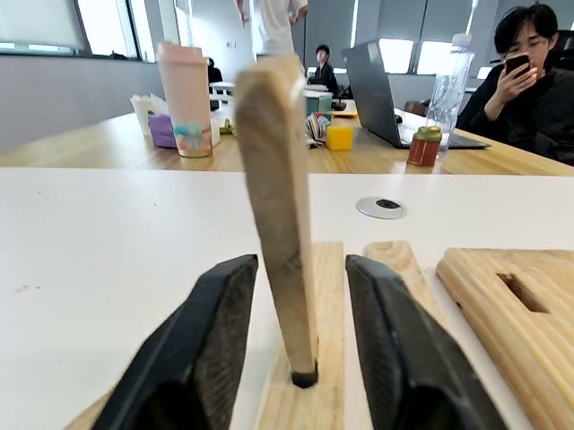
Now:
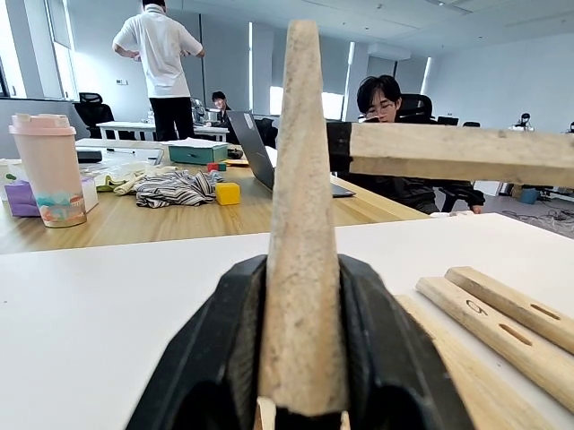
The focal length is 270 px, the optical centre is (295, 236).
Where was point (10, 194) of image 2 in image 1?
[152, 125]
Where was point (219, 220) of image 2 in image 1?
[331, 163]
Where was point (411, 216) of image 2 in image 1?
[573, 176]
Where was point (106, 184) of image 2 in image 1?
[225, 127]
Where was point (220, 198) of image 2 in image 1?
[331, 142]
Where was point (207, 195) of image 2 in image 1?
[317, 140]
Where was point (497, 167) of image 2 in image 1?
out of view
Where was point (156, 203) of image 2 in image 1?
hidden
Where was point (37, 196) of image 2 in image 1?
[175, 126]
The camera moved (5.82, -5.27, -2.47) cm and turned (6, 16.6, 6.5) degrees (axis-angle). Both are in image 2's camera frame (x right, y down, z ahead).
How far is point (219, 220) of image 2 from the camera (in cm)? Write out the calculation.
Match in image 1: (331, 163)
Lens distortion: small
Corrected for the turn = (331, 163) rotated by (-6, -16.6, -6.5) degrees = (246, 193)
Disparity in x = 246 - 219 = 27 px
Pixels from centre = 246 - 295 = -49 px
Depth = (focal length * move right - pixels from centre * move ahead) / disparity = (270 * 5.82 - (-49) * (-2.47)) / 27 = (1571.4 - 121.03) / 27 = 1450.37 / 27 = 53.7 cm
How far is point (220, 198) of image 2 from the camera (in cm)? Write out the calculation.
Match in image 1: (331, 142)
Lens distortion: small
Corrected for the turn = (331, 142) rotated by (-6, -16.6, -6.5) degrees = (243, 173)
Disparity in y = 173 - 198 = -25 px
Pixels from centre = 173 - 236 = -63 px
Depth = (focal length * move down - pixels from centre * move ahead) / disparity = (270 * (-5.27) - (-63) * (-2.47)) / (-25) = (-1422.9 - 155.61) / (-25) = -1578.51 / (-25) = 63.1 cm
